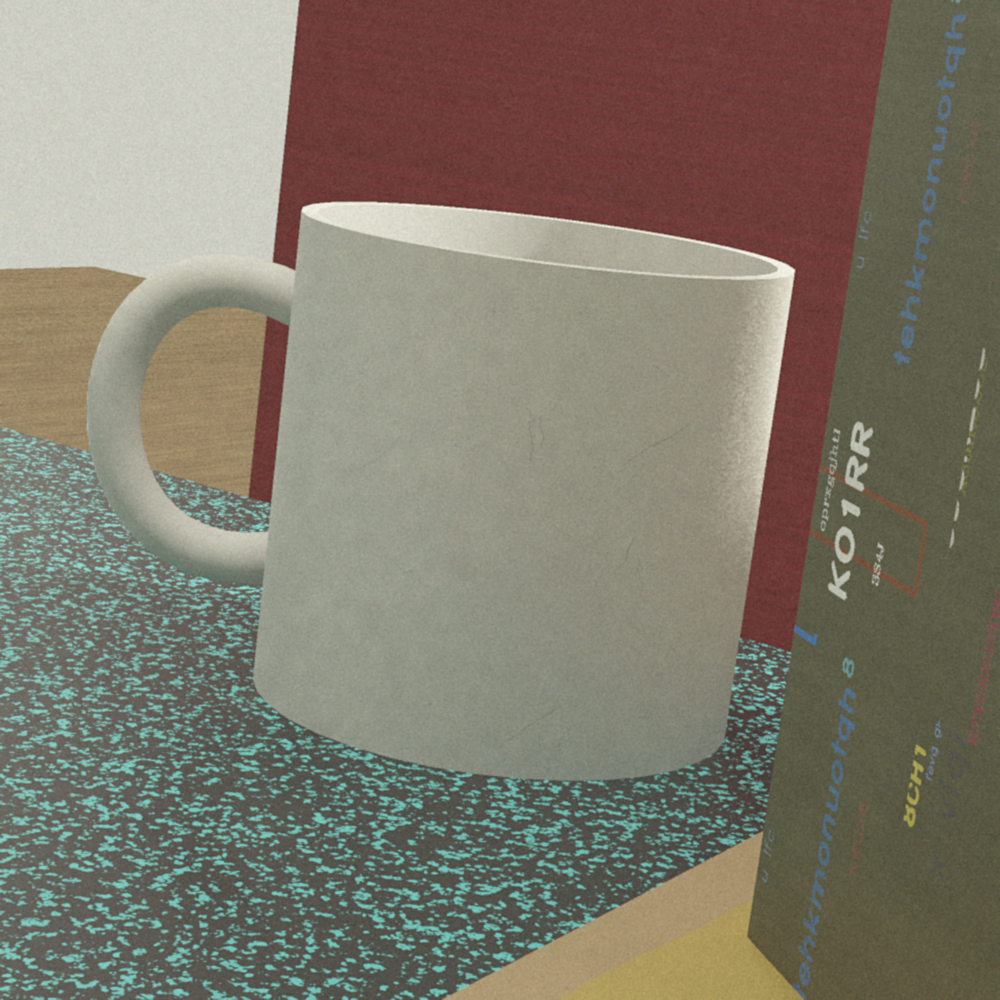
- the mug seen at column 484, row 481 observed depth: 14.9 in
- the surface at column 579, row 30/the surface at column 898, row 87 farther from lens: The surface at column 579, row 30
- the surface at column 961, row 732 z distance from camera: 10.5 in
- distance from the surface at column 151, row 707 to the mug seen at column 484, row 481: 3.0 in
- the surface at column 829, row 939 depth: 11.7 in
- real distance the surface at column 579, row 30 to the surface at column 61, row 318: 186.5 in
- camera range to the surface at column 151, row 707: 15.9 in
